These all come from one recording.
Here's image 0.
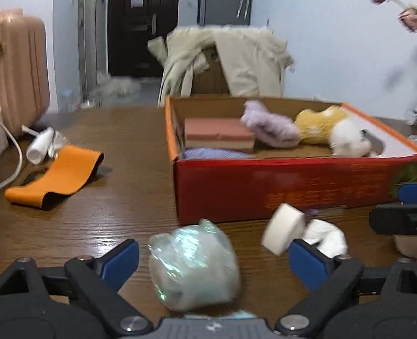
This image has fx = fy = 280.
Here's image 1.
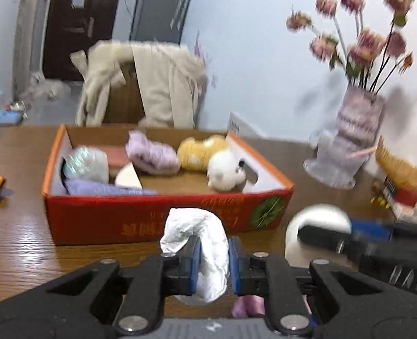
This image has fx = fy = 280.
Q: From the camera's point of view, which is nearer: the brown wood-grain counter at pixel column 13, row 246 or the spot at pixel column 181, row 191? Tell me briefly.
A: The brown wood-grain counter at pixel column 13, row 246 is nearer.
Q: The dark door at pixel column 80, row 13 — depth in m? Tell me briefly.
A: It's 3.617 metres away.
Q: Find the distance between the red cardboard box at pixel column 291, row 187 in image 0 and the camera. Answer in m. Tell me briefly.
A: Roughly 0.258 metres from the viewpoint.
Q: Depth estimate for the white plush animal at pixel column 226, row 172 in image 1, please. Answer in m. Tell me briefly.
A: About 0.455 metres from the camera.
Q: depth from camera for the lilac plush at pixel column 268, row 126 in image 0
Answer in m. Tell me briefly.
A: 0.391 metres, roughly.
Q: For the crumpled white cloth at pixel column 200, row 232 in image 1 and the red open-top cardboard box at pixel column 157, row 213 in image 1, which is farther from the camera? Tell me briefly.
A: The red open-top cardboard box.
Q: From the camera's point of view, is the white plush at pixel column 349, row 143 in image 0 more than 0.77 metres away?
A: No.
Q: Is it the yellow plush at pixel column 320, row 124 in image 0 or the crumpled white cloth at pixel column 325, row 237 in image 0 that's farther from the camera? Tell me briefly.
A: The yellow plush, by depth.
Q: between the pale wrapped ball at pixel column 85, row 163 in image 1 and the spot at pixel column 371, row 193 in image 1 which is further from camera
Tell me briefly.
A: The spot at pixel column 371, row 193 in image 1 sits farther back.
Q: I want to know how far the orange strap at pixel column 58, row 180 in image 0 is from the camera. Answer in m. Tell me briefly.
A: I'd say 0.305 metres.
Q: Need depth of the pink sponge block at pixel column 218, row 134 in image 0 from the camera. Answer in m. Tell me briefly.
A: It's 0.386 metres away.
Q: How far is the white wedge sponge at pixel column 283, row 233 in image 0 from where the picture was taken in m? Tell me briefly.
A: Looks like 0.226 metres.
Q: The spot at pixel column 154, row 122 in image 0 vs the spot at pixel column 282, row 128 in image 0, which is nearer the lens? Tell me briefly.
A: The spot at pixel column 282, row 128 in image 0, by the look of it.
